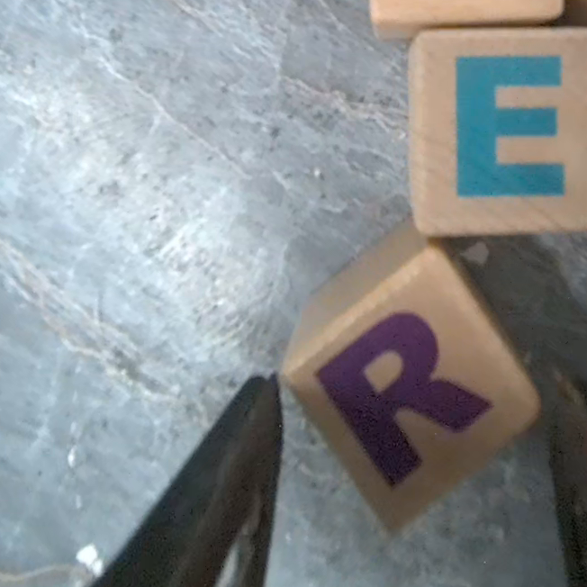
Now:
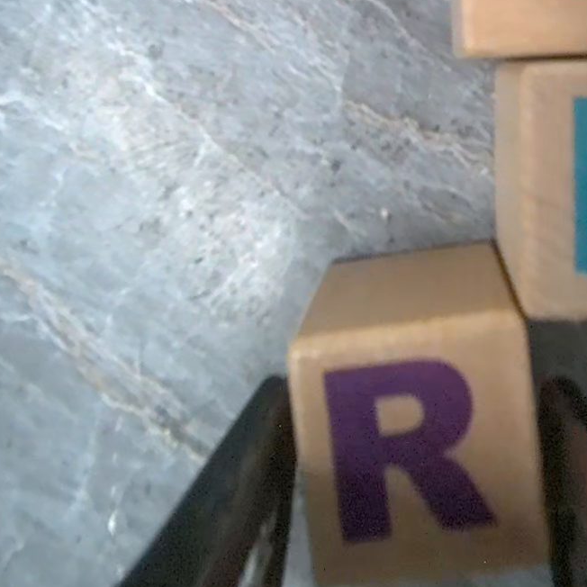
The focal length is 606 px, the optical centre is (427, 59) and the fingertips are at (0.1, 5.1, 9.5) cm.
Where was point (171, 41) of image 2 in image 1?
[130, 26]
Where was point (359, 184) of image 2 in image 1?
[295, 148]
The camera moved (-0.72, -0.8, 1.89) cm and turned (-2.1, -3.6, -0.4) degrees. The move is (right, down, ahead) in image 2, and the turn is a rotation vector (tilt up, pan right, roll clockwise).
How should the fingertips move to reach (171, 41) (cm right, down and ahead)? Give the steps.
Same point in image 1: (130, 26)
Lens distortion: small
Corrected for the turn = (130, 26) rotated by (2.1, 3.6, 0.4) degrees = (175, 3)
Shift in y = 3 - 41 = -38 px
Pixels from centre = 3 - 59 = -56 px
Depth = (focal length * move down - pixels from centre * move ahead) / shift = (606 * (-0.8) - (-56) * 1.89) / (-38) = (-484.8 - (-105.84)) / (-38) = -378.96 / (-38) = 10.0 cm
Right of the camera = (x - centre x) * depth / focal length = (171 - 427) * 10.0 / 606 = -4.2 cm
Down from the camera = (y - centre y) * depth / focal length = (41 - 59) * 10.0 / 606 = -0.3 cm
From the fingertips = (right, down, depth) - fingertips = (-4.2, -0.3, 10.0) - (0.1, 5.1, 9.5) = (-4.3, -5.4, 0.5) cm
Between the fingers? no
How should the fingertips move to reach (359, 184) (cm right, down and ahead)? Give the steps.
Same point in image 1: (295, 148)
Lens distortion: small
Corrected for the turn = (295, 148) rotated by (2.1, 3.6, 0.4) degrees = (334, 124)
Shift in y = 124 - 184 = -60 px
Pixels from centre = 124 - 59 = 65 px
Depth = (focal length * move down - pixels from centre * move ahead) / shift = (606 * (-0.8) - 65 * 1.89) / (-60) = (-484.8 - 122.85) / (-60) = -607.65 / (-60) = 10.1 cm
Right of the camera: about -1.1 cm
Down from the camera: about 1.9 cm
From the fingertips = (right, down, depth) - fingertips = (-1.1, 1.9, 10.1) - (0.1, 5.1, 9.5) = (-1.2, -3.2, 0.6) cm
Between the fingers? no
